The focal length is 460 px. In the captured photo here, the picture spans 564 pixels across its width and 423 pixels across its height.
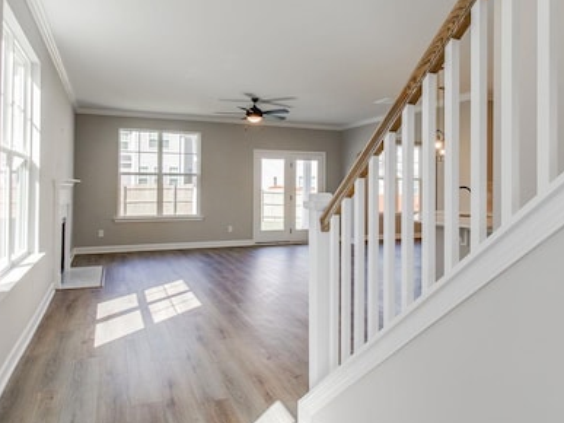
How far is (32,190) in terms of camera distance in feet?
13.2

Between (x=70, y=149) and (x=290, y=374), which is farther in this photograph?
(x=70, y=149)

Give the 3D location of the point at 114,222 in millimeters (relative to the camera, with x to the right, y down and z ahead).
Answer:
(-3024, 195, 8520)

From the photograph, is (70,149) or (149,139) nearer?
(70,149)

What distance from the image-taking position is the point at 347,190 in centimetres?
177

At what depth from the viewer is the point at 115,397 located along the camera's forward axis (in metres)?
2.67

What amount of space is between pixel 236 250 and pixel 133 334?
4988 millimetres

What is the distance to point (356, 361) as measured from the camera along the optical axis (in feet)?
5.61

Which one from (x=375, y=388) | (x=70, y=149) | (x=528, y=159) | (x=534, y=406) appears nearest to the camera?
(x=534, y=406)

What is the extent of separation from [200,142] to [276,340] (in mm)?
6081

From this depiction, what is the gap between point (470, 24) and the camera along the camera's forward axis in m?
1.19

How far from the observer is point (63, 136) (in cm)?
613

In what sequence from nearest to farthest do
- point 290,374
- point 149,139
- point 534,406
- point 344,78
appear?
point 534,406 → point 290,374 → point 344,78 → point 149,139

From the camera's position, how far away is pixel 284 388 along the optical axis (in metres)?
2.75

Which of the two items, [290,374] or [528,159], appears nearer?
[528,159]

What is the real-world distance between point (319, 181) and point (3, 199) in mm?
7423

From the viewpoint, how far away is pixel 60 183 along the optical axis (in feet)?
18.2

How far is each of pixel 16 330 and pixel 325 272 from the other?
7.95 feet

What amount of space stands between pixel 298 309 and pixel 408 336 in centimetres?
312

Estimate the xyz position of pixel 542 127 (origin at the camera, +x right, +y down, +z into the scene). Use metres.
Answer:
(0.56, -0.18, 0.94)

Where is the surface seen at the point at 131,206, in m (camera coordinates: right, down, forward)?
(-2.75, -0.10, 8.64)

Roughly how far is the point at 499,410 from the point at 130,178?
27.2 ft

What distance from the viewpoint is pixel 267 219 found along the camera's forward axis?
31.7 ft
